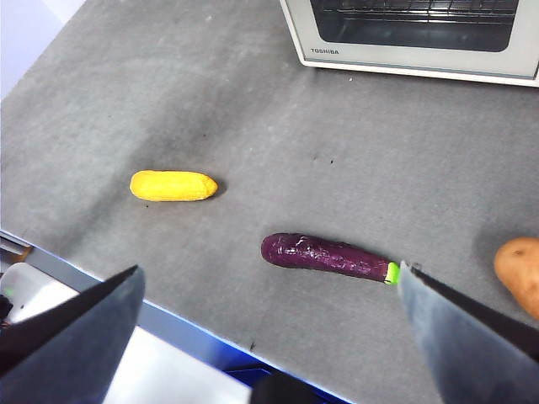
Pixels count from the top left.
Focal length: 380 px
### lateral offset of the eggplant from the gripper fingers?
53 millimetres right

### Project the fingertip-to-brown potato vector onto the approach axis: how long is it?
around 168 millimetres

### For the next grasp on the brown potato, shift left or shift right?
right

